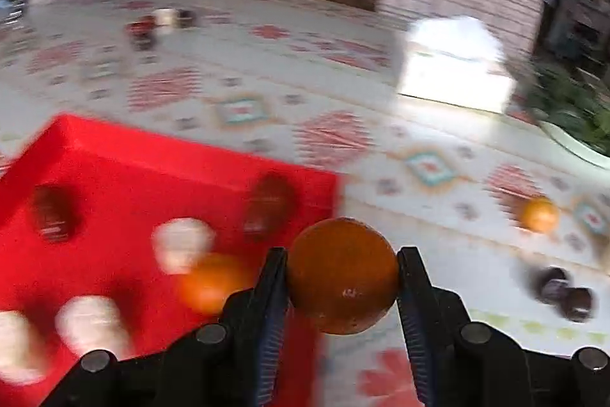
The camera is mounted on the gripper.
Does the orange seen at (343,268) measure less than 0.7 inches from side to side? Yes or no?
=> no
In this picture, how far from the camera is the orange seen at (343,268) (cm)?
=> about 10.6 centimeters
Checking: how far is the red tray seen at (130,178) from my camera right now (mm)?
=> about 266 millimeters
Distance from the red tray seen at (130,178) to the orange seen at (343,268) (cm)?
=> about 22.7 centimeters
